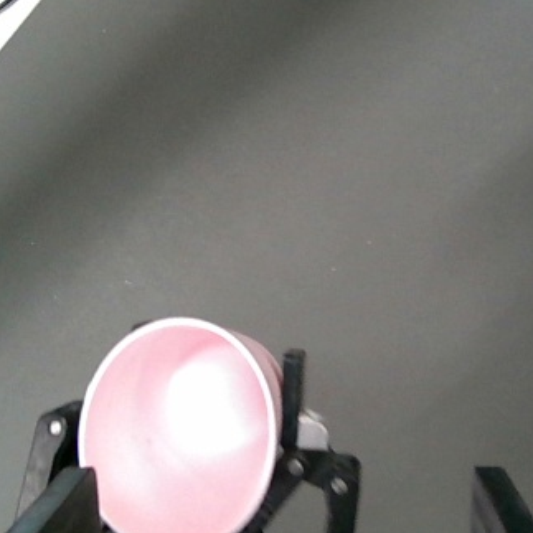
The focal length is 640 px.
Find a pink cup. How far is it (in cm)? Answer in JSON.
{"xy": [180, 426], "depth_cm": 27.0}
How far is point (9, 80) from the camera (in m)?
0.611
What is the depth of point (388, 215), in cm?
58.0
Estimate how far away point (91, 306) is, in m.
0.651
